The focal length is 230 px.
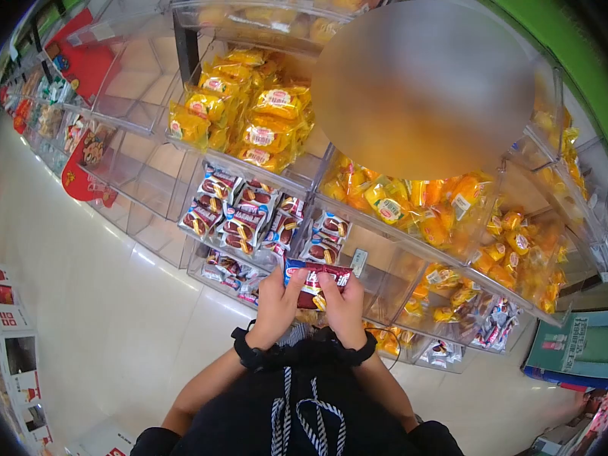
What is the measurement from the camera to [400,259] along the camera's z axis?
66.0cm

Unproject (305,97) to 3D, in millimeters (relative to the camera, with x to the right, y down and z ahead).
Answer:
(1, -248, 395)

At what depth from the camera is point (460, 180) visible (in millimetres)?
375

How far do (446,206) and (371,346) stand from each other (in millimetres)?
313

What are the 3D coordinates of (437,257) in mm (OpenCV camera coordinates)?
(228, 49, 352)

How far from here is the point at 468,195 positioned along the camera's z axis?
1.143 ft

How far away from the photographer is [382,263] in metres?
0.671

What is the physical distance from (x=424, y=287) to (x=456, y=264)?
32.2 centimetres

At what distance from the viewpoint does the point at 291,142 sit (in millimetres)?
387

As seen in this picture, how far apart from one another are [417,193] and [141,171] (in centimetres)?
86.6

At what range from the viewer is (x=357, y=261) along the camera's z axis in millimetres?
671

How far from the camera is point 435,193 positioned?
1.314ft

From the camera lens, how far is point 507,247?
45.9cm

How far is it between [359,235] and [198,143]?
507mm

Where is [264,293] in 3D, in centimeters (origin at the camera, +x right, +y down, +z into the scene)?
(-5.2, 8.6, 29.7)

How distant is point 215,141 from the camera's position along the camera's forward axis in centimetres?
37.6

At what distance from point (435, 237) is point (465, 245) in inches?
5.57

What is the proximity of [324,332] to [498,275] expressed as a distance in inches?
18.20
